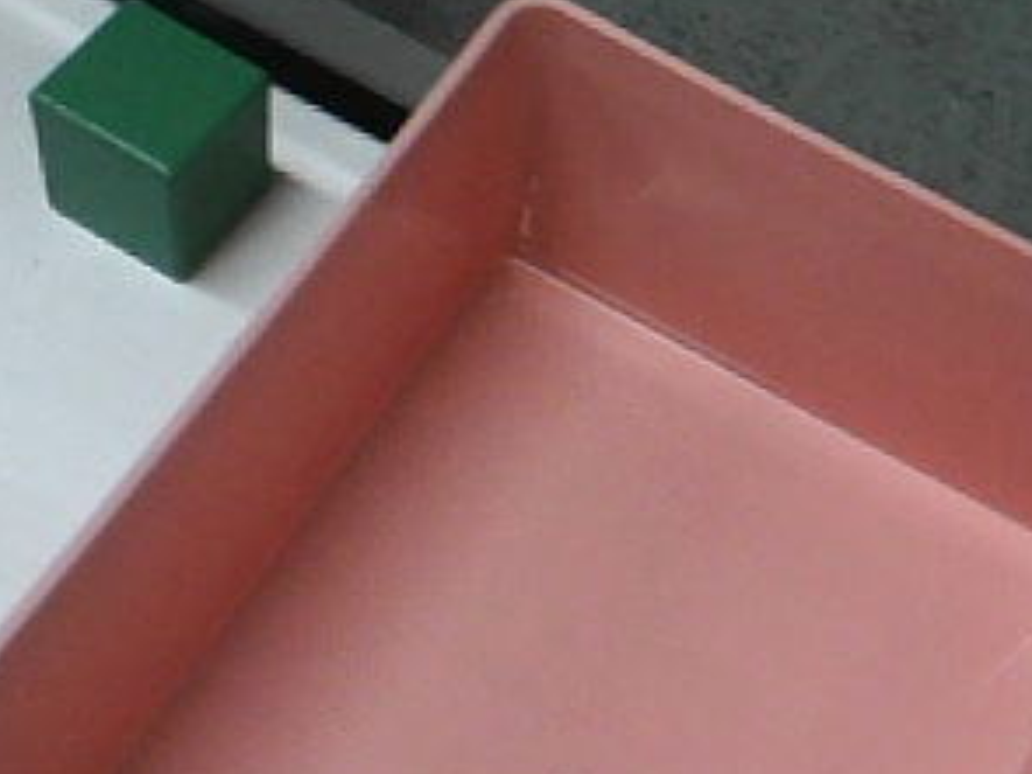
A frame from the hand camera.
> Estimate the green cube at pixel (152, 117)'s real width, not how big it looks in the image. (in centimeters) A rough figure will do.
7 centimeters
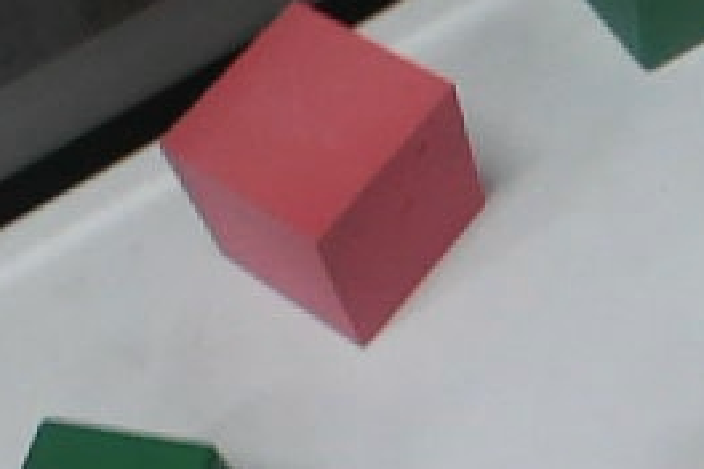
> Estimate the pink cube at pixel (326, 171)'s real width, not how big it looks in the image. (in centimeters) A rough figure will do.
8 centimeters
